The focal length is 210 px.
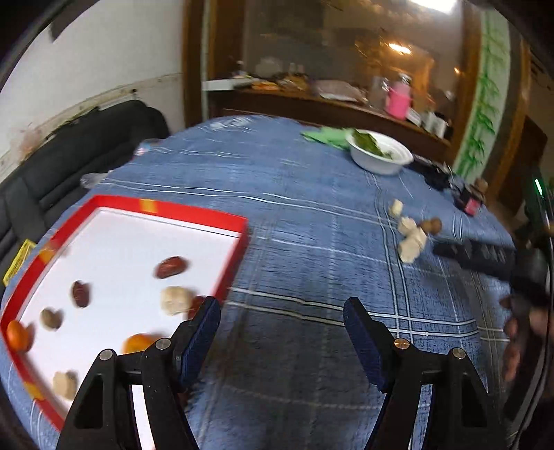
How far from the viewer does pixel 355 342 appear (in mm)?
88

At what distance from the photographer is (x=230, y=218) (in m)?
0.213

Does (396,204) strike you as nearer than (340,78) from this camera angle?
Yes

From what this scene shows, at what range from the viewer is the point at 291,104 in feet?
2.401

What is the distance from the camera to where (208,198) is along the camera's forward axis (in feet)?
0.913

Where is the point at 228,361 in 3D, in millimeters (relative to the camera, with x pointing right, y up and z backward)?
(-37, -86, -138)

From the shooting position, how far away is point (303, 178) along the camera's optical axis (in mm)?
329

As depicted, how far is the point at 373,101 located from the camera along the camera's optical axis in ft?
2.047

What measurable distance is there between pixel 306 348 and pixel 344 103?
0.814 metres

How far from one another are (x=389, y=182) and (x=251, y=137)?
32.6 cm

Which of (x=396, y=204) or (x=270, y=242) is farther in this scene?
(x=396, y=204)

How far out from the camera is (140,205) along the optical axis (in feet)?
0.749

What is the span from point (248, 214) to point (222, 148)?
0.788ft

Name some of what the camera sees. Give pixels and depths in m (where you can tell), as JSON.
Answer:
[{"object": "dark sofa", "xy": [87, 152]}, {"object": "red-rimmed white tray", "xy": [193, 211], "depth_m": 0.220}]

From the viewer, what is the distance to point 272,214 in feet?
0.851

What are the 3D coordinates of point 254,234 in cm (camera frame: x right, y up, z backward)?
(-2.6, 1.3, -23.4)

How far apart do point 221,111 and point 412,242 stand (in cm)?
114.2

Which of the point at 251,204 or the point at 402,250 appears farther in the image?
the point at 251,204
